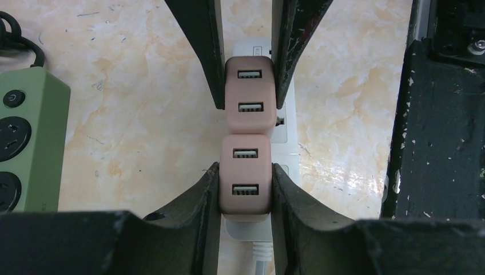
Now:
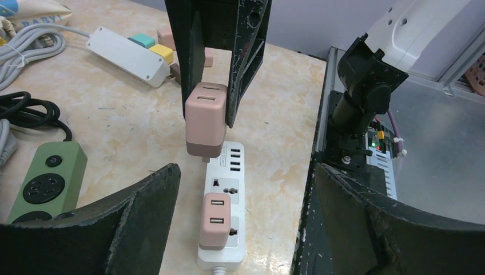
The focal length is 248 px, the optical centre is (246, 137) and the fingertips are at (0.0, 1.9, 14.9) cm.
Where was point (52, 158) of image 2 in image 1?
[11, 95]
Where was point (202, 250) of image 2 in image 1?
[227, 219]
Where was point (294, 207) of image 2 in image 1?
[379, 138]
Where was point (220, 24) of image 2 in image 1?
out of view
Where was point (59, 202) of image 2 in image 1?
[26, 156]
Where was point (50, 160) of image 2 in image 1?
[8, 98]
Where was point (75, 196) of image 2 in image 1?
[56, 145]
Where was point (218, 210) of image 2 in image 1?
[249, 167]
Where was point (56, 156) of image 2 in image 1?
[16, 91]
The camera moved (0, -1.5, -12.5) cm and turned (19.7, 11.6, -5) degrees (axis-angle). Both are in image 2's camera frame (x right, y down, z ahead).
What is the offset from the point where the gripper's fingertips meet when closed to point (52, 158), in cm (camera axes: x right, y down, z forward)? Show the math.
Match in image 1: (11, 95)
Lens distortion: small
Without the rotation = (11, 95) rotated by (-19.7, -11.6, 5) degrees = (-101, 154)
Disparity in x = -101 - 52 = -153 px
Pixels from centre = -101 - 246 = -347 px
Depth = (focal length * move right - pixels from centre * move ahead) / disparity = (248 * 0 - (-347) * (-12.5)) / (-153) = (0 - 4337.5) / (-153) = -4337.5 / (-153) = 28.3 cm
Right of the camera ≈ -22.5 cm
Down from the camera ≈ 2.5 cm
From the fingertips = (right, down, depth) - fingertips = (-22.5, 2.5, 28.3) - (0.0, 1.9, 14.9) = (-22.5, 0.6, 13.4) cm
If I closed now, would that point be between the fingertips? no
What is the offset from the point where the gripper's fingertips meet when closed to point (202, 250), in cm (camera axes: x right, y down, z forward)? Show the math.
Match in image 1: (227, 219)
Lens distortion: small
Without the rotation = (227, 219) rotated by (-19.7, -11.6, 5) degrees = (151, 333)
Disparity in y = 333 - 250 = 83 px
Pixels from centre = 333 - 137 = 196 px
Depth = (focal length * move down - pixels from centre * move ahead) / disparity = (248 * (-1.5) - 196 * (-12.5)) / 83 = (-372 - (-2450)) / 83 = 2078 / 83 = 25.0 cm
Right of the camera = (x - centre x) * depth / focal length = (202 - 246) * 25.0 / 248 = -4.4 cm
Down from the camera = (y - centre y) * depth / focal length = (250 - 137) * 25.0 / 248 = 11.4 cm
From the fingertips = (right, down, depth) - fingertips = (-4.4, 11.4, 25.0) - (0.0, 1.9, 14.9) = (-4.4, 9.5, 10.1) cm
If I closed now, would that point be between the fingertips? no
